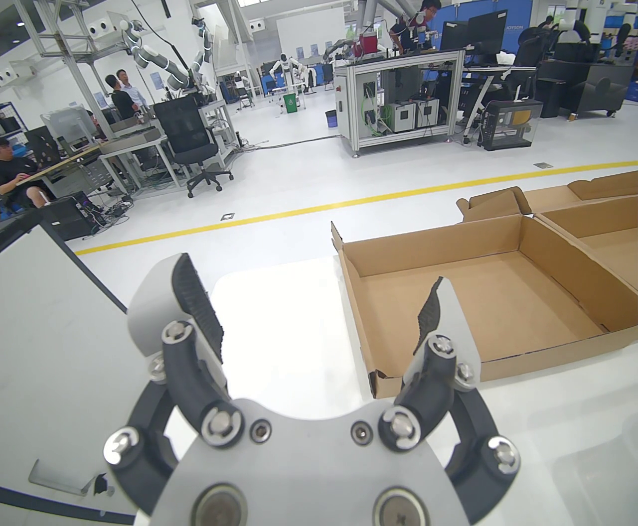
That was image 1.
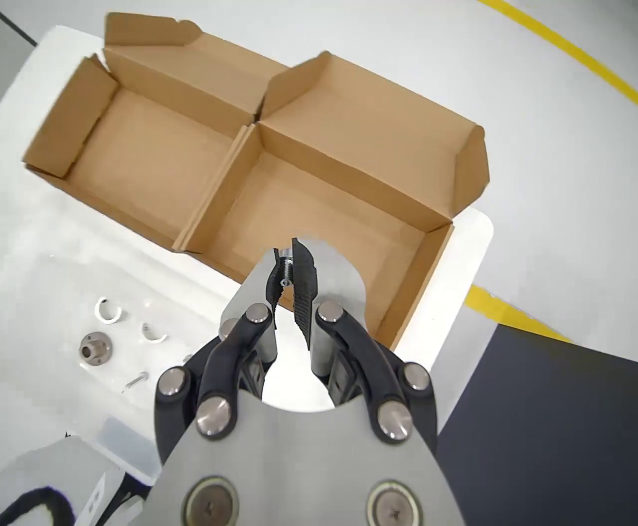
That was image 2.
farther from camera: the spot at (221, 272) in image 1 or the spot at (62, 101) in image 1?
the spot at (62, 101) in image 1
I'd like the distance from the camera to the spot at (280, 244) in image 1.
1.85 m
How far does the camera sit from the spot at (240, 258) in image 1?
1.81 m
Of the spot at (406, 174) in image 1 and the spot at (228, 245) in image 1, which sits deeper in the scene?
the spot at (406, 174) in image 1
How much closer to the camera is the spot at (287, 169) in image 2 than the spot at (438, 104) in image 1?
2.32 m
